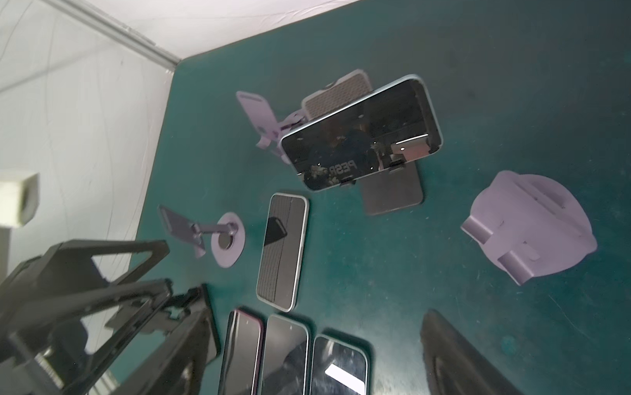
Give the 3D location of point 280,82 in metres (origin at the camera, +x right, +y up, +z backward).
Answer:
(-0.062, 0.193, -0.450)

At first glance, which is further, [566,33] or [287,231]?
[287,231]

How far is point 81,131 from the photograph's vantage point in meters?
0.571

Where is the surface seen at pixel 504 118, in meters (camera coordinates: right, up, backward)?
(0.191, 0.075, -0.260)

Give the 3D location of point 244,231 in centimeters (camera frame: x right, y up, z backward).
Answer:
(-11.9, -5.2, -44.3)

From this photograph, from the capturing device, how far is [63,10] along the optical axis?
51.5cm

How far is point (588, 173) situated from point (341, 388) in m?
0.313

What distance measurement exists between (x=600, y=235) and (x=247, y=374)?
43.1 cm

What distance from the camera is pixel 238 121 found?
1.635ft

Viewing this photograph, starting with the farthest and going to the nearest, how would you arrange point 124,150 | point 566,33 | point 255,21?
1. point 124,150
2. point 255,21
3. point 566,33

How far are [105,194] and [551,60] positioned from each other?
0.831m

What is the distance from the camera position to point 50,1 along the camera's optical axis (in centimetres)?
49.4

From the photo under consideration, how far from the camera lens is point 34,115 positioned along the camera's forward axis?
512 millimetres

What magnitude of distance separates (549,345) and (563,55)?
246 millimetres

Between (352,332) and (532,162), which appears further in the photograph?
(352,332)

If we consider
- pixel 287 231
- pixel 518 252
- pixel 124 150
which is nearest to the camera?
pixel 518 252

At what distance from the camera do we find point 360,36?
36.9 cm

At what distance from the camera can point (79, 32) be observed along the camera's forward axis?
543 millimetres

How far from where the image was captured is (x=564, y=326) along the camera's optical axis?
0.222 m

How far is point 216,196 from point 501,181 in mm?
454

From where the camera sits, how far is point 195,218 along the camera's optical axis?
528mm

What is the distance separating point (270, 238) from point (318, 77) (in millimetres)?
249

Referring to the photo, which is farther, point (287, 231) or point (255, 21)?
point (255, 21)
